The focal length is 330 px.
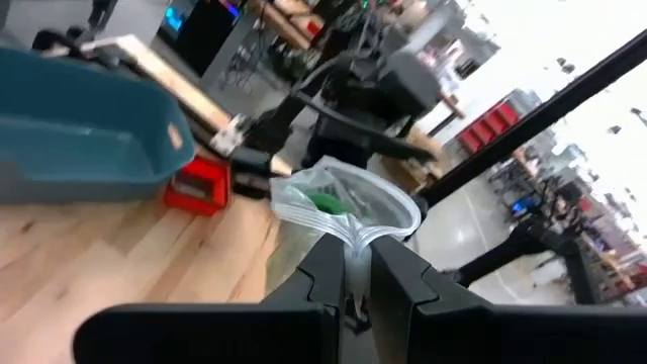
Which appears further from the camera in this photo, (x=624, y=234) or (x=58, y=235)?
(x=624, y=234)

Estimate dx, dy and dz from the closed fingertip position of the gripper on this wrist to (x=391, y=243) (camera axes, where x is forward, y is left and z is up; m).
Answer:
(-0.021, -0.008, 0.003)

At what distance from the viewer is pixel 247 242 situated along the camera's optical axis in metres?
0.678

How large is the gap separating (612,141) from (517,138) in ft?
14.552

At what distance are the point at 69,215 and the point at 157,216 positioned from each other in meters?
0.126

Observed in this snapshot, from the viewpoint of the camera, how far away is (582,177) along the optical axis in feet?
13.601

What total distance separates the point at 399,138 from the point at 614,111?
4.836m

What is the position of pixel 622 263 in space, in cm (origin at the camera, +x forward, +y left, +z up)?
(392.2, -358.7, -95.2)

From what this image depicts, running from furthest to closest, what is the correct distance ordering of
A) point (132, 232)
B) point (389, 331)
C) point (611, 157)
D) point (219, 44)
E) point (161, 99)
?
1. point (611, 157)
2. point (219, 44)
3. point (161, 99)
4. point (132, 232)
5. point (389, 331)

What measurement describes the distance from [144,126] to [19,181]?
24.8cm

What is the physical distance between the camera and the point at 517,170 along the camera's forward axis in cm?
469.5

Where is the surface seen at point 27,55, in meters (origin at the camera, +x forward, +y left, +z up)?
(0.445, 0.409, 0.178)

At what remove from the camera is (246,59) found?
2.958 meters

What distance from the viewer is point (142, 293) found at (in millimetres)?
473

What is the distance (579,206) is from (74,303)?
17.239 feet

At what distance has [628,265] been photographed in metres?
3.875

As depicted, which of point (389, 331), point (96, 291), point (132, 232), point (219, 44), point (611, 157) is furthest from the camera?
point (611, 157)

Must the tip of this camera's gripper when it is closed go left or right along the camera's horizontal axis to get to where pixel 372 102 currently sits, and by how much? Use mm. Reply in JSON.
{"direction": "right", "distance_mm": 35}

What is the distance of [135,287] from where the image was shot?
1.551 feet

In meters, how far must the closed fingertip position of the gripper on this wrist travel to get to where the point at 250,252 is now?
0.591

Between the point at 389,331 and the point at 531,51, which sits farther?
the point at 531,51

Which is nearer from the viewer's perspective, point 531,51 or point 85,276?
point 85,276

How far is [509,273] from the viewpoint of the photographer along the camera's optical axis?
4.167 meters

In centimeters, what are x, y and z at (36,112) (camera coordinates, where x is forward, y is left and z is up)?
(50.4, 45.0, 11.2)

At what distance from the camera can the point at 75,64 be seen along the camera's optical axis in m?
0.488

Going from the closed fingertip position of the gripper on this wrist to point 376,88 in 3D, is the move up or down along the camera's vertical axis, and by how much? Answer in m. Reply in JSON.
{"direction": "up", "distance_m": 0.109}

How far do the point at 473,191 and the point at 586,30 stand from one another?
8.158 ft
